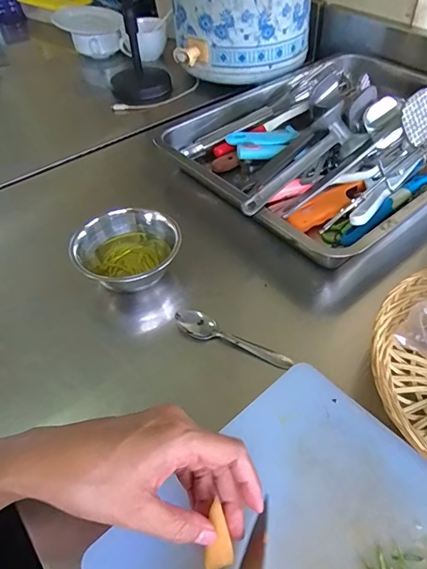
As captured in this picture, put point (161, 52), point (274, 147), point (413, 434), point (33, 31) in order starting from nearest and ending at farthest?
point (413, 434)
point (274, 147)
point (161, 52)
point (33, 31)

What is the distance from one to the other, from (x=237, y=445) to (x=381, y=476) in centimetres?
12.4

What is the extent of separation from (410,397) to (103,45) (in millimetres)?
858

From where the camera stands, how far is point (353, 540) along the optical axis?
0.946 ft

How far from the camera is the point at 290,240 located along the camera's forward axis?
1.642 feet

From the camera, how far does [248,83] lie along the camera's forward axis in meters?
0.748

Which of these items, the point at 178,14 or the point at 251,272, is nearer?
the point at 251,272

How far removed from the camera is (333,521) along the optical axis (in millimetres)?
298

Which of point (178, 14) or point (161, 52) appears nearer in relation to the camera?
point (178, 14)

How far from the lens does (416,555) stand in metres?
0.279

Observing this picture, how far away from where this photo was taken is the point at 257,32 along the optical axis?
68.7cm

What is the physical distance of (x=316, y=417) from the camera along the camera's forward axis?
1.143 feet

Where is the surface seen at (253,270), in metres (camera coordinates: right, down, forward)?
(0.050, -0.017, 0.528)

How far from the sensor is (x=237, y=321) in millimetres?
530

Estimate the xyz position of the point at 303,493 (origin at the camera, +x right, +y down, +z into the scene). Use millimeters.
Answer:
(67, 152, 311)

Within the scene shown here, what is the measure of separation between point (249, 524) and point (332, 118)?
0.456m

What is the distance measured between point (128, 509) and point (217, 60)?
0.696m

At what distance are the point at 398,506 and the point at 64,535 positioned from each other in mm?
269

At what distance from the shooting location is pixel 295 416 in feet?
1.146

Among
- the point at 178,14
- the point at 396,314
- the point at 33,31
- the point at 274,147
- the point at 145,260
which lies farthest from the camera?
the point at 33,31

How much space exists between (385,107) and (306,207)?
18.4 cm

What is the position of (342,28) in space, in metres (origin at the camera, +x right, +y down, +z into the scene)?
(0.238, -0.469, 0.772)

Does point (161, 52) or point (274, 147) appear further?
point (161, 52)
